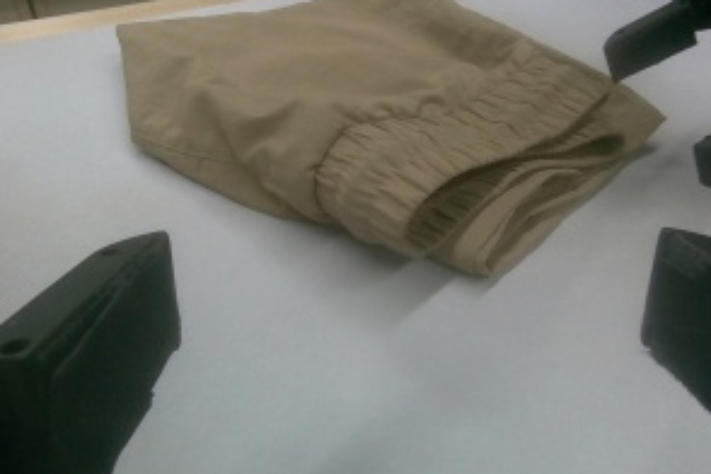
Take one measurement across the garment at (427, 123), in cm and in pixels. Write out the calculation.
True size: about 29.2 cm
Edge pixels: (116, 31), (610, 178)
Size in pixels = sqrt((610 - 116)^2 + (178 - 31)^2) = 515 px
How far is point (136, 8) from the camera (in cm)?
47.4
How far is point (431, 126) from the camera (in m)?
0.231
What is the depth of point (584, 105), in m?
0.270
